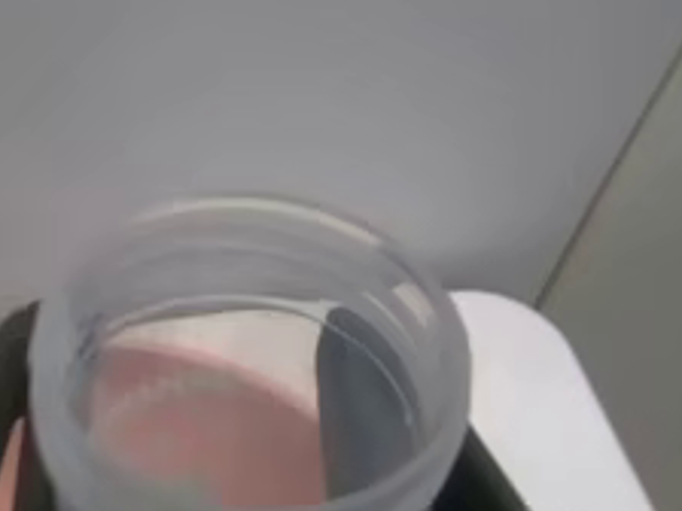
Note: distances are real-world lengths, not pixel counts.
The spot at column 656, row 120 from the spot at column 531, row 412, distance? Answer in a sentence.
The actual distance between the spot at column 656, row 120 and the spot at column 531, row 412 is close to 92 millimetres.

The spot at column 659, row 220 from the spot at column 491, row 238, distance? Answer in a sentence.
The actual distance between the spot at column 659, row 220 and the spot at column 491, row 238 is close to 57 millimetres.

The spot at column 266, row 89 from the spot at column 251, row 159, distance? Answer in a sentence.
The actual distance between the spot at column 266, row 89 and the spot at column 251, row 159 is close to 23 millimetres.

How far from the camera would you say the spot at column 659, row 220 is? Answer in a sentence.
From the lens, the spot at column 659, row 220 is about 353 millimetres away.

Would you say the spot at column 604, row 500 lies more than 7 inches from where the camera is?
Yes

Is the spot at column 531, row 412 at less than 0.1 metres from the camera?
No

